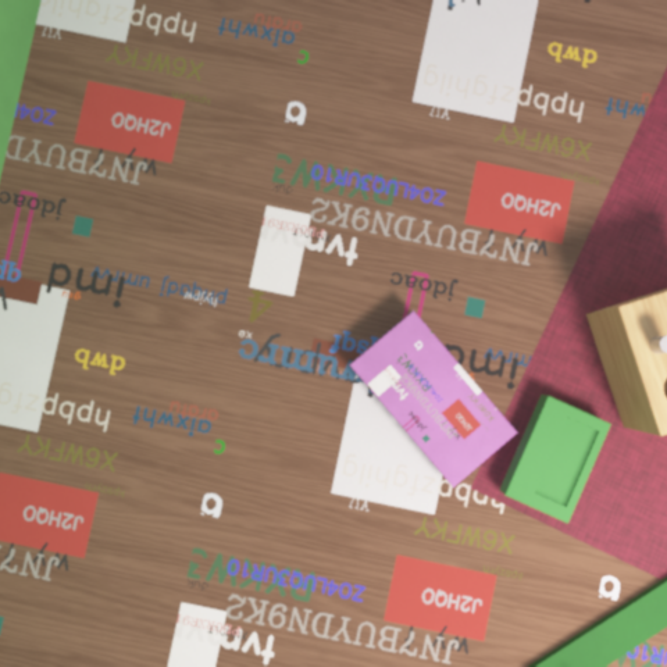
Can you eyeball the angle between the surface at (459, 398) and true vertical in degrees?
90°

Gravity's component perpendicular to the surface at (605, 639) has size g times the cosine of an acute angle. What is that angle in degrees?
0°

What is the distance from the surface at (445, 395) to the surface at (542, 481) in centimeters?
9.7 cm

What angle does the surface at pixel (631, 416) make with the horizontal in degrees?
90°

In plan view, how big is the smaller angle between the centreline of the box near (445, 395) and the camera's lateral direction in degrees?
50°

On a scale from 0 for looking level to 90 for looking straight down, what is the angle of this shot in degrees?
86°

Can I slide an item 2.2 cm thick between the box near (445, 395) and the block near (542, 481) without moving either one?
nope

